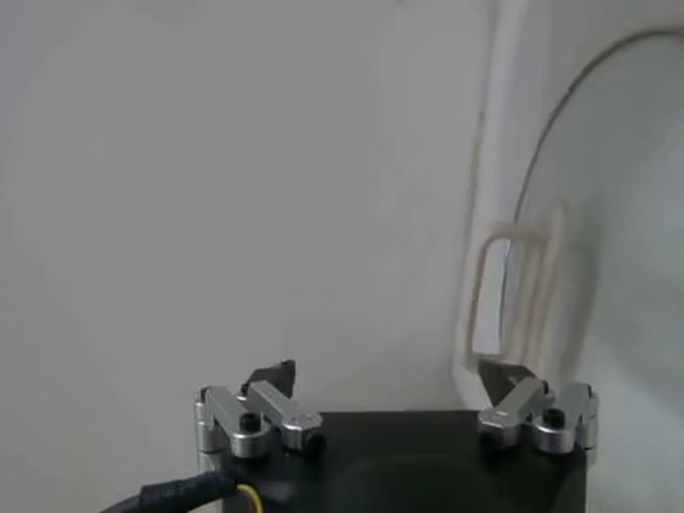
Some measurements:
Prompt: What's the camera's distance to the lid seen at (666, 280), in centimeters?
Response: 19.2 cm

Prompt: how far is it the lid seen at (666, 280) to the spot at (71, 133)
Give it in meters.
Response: 0.686 m

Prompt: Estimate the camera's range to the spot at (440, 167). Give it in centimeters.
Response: 58.9 cm

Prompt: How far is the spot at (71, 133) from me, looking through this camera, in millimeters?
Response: 626 mm

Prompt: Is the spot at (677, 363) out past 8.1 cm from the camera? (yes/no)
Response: yes

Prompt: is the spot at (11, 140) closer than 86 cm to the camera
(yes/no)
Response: yes

